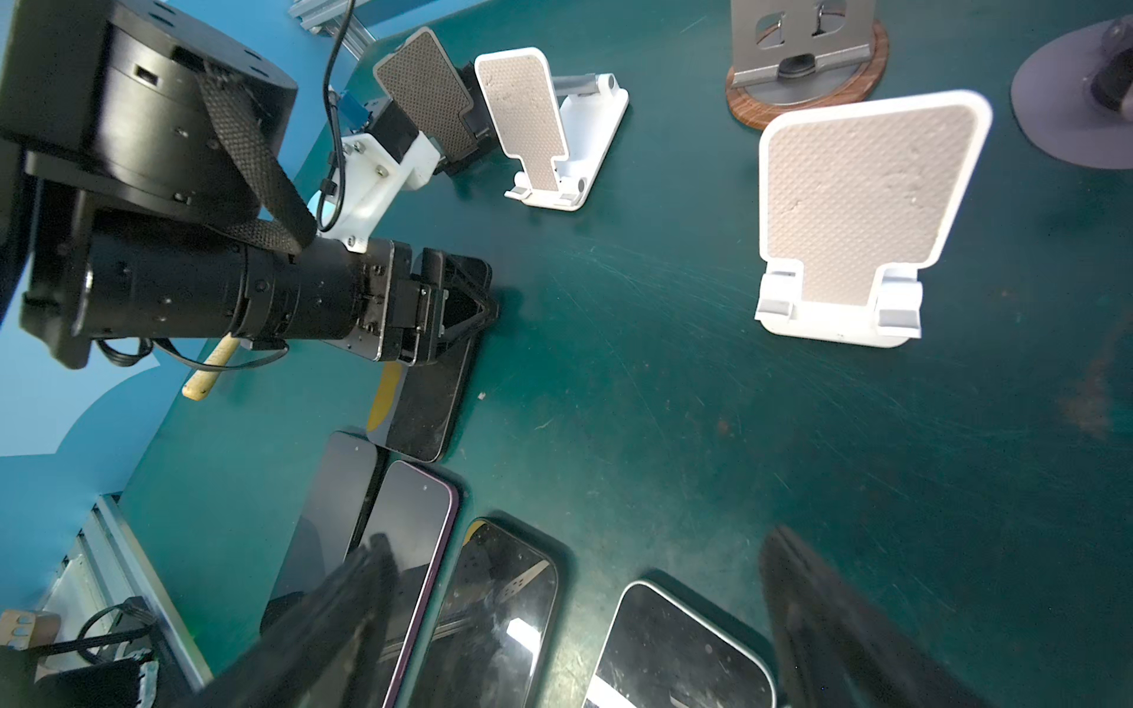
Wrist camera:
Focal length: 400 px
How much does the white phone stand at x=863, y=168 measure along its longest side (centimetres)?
10.5 cm.
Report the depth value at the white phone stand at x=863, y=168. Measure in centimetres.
14.6 cm.
